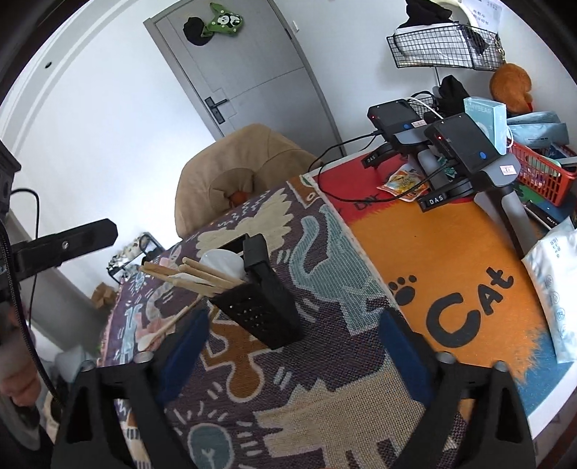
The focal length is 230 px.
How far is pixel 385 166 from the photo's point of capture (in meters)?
0.45

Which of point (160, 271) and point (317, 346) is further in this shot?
point (317, 346)

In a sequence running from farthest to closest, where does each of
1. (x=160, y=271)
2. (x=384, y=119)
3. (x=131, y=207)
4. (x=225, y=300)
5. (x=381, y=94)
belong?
(x=131, y=207) → (x=381, y=94) → (x=384, y=119) → (x=225, y=300) → (x=160, y=271)

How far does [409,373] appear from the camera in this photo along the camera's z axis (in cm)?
6.5

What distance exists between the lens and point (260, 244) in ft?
0.70

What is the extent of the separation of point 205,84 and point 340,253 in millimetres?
1618

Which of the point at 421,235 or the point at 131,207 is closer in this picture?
the point at 421,235

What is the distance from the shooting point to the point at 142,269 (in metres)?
0.14

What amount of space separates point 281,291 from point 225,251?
0.10 metres

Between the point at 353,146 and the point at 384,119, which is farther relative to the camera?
the point at 353,146

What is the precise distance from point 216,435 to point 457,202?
1.612 ft

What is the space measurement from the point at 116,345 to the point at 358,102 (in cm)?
145.7

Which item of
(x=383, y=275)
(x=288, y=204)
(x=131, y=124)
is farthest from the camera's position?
(x=131, y=124)

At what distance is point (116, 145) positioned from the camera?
1348 millimetres

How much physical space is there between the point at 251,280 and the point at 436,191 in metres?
0.25

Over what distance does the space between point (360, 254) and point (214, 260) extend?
20.4cm

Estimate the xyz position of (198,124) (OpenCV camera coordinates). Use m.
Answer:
(-0.668, -0.830, 1.457)

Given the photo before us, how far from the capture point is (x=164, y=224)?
6.099 ft

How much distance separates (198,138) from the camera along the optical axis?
4.990 feet

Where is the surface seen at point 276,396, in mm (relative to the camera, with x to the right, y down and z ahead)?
(-15, 181, 206)

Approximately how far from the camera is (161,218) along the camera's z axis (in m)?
1.81

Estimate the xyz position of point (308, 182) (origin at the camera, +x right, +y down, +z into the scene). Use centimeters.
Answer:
(4.7, -12.2, 51.9)

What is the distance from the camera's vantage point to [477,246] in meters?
0.23
